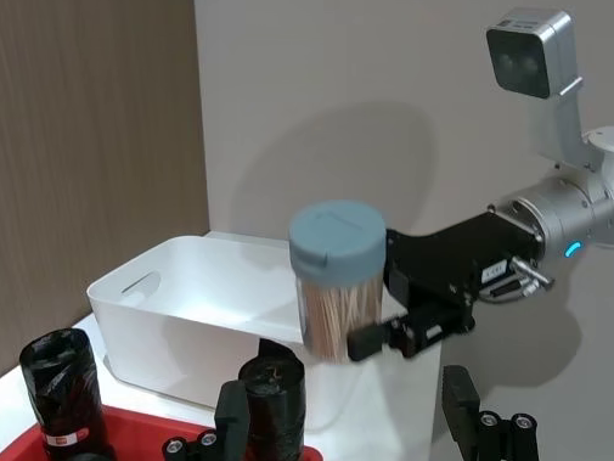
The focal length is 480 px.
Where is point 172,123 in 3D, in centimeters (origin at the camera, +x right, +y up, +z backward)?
(-23.6, 18.7, -84.7)

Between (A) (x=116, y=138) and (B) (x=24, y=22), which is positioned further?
(A) (x=116, y=138)

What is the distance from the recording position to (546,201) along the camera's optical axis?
12.52 inches

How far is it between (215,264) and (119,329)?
18.9 centimetres

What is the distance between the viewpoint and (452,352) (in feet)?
3.135

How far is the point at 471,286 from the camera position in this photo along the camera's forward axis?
0.923ft

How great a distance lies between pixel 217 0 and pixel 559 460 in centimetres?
111.7

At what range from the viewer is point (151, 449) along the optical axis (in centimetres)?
41.6

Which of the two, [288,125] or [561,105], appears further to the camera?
[288,125]

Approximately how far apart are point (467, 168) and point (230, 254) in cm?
42.9

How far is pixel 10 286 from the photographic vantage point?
57.3cm

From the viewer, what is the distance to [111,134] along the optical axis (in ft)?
2.311

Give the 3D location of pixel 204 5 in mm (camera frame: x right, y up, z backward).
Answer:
(-182, 401, -857)

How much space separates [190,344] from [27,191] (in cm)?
28.5

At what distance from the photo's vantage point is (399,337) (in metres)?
0.257

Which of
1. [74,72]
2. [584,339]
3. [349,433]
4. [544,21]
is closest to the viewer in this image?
[544,21]

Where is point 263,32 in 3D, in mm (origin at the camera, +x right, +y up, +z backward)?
(-76, 347, -841)

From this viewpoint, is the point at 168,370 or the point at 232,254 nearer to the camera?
the point at 168,370

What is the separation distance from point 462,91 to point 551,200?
1.658 ft

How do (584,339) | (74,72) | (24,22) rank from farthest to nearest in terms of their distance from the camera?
(584,339)
(74,72)
(24,22)

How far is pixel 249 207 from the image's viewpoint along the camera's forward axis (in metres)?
0.968

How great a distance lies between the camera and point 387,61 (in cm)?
79.2

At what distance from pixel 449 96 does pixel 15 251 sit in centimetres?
66.1
